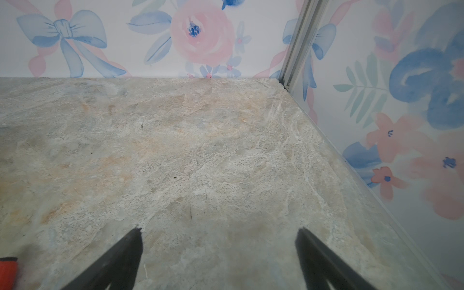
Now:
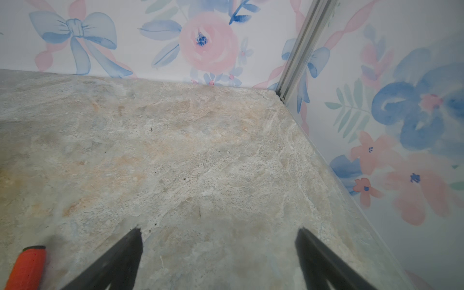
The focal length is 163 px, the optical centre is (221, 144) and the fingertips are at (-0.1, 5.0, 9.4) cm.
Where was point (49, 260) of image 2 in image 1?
[22, 273]
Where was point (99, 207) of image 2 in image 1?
[80, 212]
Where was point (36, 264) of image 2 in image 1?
[4, 277]
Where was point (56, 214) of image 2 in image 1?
[35, 221]
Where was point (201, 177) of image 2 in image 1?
[193, 174]
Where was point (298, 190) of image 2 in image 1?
[305, 184]
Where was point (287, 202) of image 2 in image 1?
[293, 198]
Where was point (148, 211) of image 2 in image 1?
[133, 214]
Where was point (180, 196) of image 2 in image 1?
[169, 196]
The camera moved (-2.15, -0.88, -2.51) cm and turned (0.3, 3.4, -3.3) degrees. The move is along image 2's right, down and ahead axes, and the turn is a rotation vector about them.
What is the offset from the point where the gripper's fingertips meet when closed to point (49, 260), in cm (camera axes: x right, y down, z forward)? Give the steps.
Match in image 1: (22, 273)
Lens distortion: small
Corrected for the turn = (22, 273) rotated by (-0.3, -3.4, 3.3) degrees = (-13, 272)
Parallax in x = -13 - 49 = -62 px
Pixels from centre = -13 - 221 = -234 px
Depth = (focal length × move right - pixels from centre × move ahead) / parallax = (163 × (-2.15) - (-234) × (-2.51)) / (-62) = (-350.45 - 587.34) / (-62) = -937.79 / (-62) = 15.1 cm
Right of the camera ≈ -16.0 cm
Down from the camera ≈ 10.2 cm
From the fingertips = (right, down, depth) - fingertips = (-16.0, 10.2, 15.1) - (-0.1, 5.0, 9.4) = (-15.9, 5.2, 5.7) cm
Would closing now pinch that exact spot? no
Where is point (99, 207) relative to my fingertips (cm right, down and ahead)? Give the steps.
Match in image 1: (80, 212)
Lens distortion: small
Corrected for the turn = (80, 212) rotated by (-0.3, -3.4, 3.3) degrees = (58, 208)
Parallax in x = 58 - 99 = -41 px
Pixels from centre = 58 - 221 = -163 px
Depth = (focal length × move right - pixels from centre × move ahead) / parallax = (163 × (-2.15) - (-163) × (-2.51)) / (-41) = (-350.45 - 409.13) / (-41) = -759.58 / (-41) = 18.5 cm
Right of the camera ≈ -13.8 cm
Down from the camera ≈ 6.8 cm
From the fingertips = (right, down, depth) - fingertips = (-13.8, 6.8, 18.5) - (-0.1, 5.0, 9.4) = (-13.7, 1.8, 9.1) cm
Would closing now pinch that exact spot? no
